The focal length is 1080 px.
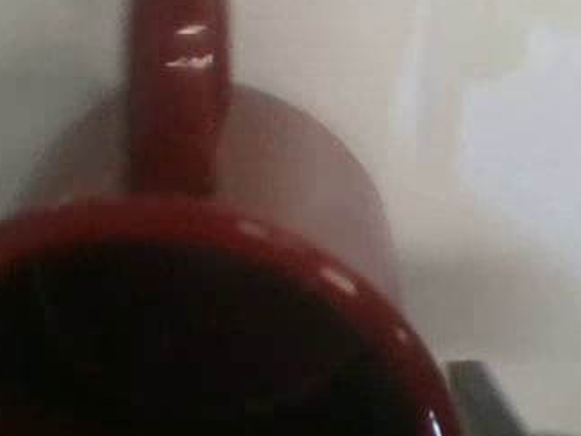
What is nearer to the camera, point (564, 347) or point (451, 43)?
point (451, 43)

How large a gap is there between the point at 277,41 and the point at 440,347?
0.08 m

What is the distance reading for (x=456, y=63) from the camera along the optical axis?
0.765 feet

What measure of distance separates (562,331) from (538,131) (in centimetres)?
5.0

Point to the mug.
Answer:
[165, 411]

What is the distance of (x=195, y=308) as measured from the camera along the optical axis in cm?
24.3

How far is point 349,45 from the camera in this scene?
23.1 cm

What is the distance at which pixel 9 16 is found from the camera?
22.9cm

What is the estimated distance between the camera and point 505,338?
0.26 metres

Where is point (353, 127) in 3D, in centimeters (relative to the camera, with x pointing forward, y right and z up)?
(23.8, 1.4, 2.0)

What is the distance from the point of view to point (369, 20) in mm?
229

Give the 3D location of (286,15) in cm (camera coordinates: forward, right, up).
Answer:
(22.9, -0.1, 4.3)

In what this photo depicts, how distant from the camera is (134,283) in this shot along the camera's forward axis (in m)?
0.24

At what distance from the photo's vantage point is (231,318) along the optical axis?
24.4cm

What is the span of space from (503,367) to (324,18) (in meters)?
0.09

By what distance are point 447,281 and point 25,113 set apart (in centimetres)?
10.3
